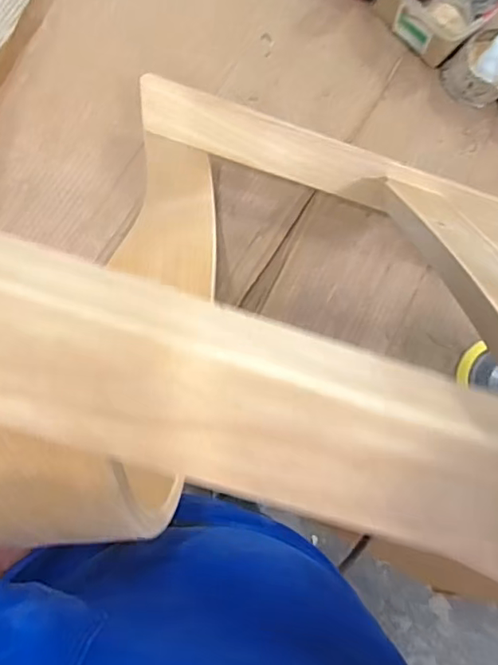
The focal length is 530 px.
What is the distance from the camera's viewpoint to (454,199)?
619 mm

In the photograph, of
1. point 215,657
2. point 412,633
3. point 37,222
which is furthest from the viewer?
point 412,633

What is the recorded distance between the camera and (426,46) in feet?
2.181

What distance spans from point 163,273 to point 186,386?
1.487ft

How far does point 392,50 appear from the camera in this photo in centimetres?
69.9

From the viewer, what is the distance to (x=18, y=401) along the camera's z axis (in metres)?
0.182

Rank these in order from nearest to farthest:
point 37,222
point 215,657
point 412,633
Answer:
point 215,657 → point 37,222 → point 412,633

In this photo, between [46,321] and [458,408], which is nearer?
[46,321]

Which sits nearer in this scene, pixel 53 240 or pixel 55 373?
pixel 55 373

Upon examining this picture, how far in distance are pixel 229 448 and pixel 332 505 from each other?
4.6 cm

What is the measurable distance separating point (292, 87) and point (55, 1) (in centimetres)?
34.1

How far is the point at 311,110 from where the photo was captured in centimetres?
68.5

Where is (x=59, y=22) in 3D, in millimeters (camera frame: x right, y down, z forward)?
(-254, -416, 651)

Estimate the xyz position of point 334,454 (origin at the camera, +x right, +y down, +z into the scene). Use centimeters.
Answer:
(2.9, 4.1, 19.2)

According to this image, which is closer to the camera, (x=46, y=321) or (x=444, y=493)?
(x=46, y=321)

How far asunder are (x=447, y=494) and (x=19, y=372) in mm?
157

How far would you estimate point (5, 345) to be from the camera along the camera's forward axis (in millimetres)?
167

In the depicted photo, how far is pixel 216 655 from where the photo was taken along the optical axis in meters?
0.238

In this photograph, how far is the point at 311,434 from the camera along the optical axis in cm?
18.7

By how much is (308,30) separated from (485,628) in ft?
4.459

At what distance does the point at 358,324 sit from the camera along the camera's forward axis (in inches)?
26.92

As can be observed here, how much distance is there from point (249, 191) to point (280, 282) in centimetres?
12.5

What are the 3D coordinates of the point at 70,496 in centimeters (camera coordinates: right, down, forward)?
(-7.5, 6.8, 22.4)
